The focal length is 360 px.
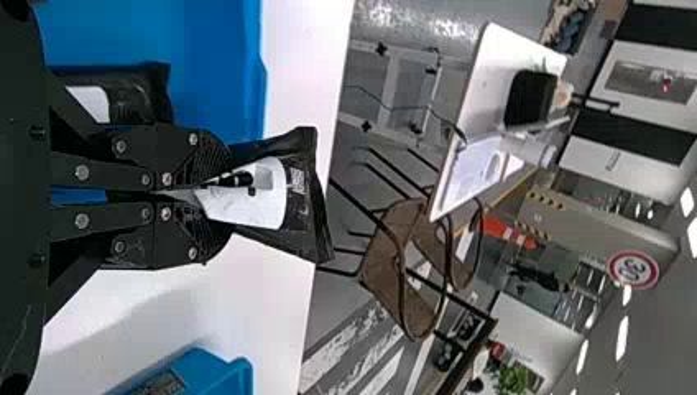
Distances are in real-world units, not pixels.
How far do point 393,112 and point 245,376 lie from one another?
72.20 inches

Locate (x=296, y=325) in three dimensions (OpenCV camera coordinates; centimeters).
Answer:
(-9.3, 22.9, 63.2)

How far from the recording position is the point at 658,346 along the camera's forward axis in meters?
5.08

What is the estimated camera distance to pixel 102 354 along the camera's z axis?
13.56 inches

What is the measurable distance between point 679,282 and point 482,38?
688.0cm

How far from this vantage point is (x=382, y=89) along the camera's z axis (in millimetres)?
1937

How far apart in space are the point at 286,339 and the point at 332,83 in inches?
17.41

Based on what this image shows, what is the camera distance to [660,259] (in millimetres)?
6411

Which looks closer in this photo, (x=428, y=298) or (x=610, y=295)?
(x=428, y=298)

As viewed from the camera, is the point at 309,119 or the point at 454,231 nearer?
the point at 309,119

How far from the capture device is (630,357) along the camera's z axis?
5.85 metres

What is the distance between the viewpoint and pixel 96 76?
0.774 feet

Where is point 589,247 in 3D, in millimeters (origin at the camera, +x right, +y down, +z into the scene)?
(4786, 1027, 7027)

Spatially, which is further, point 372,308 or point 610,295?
point 610,295

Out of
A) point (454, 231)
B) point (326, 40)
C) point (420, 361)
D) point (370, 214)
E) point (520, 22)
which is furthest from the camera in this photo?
point (420, 361)

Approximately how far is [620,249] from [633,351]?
1.86 m

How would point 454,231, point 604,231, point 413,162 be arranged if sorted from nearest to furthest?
1. point 413,162
2. point 454,231
3. point 604,231

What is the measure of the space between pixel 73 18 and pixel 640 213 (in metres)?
10.54

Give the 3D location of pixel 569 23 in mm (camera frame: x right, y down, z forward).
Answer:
(2701, -2112, 4314)

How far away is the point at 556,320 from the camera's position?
9.72 m

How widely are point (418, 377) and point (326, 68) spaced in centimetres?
682.0

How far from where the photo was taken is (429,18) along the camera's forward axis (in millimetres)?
2045

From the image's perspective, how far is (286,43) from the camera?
0.37 meters
